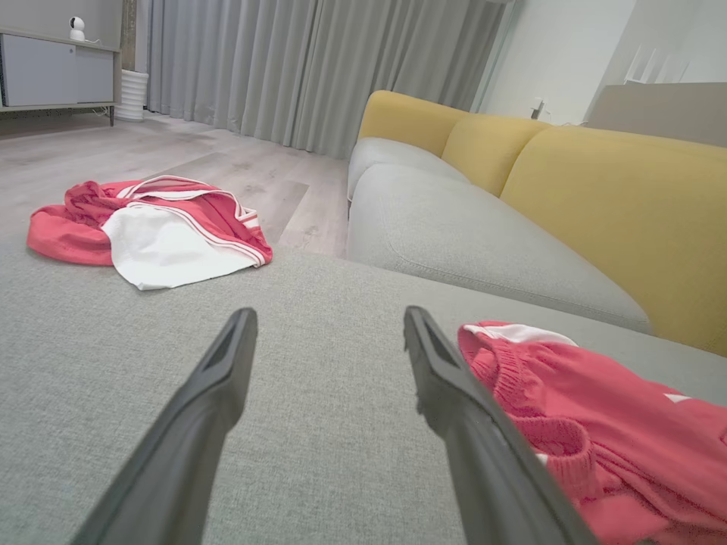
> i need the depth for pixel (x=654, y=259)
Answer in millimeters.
Pixel (x=654, y=259) sits about 828 millimeters away.
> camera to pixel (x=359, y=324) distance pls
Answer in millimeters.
Depth: 326 millimeters.
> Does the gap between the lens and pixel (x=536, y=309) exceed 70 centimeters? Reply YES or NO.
NO.
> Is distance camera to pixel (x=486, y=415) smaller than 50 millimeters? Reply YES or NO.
NO.
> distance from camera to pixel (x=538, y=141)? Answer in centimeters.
Around 152.1 centimeters.
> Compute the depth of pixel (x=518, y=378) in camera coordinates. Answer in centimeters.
Maybe 25.6 centimeters.
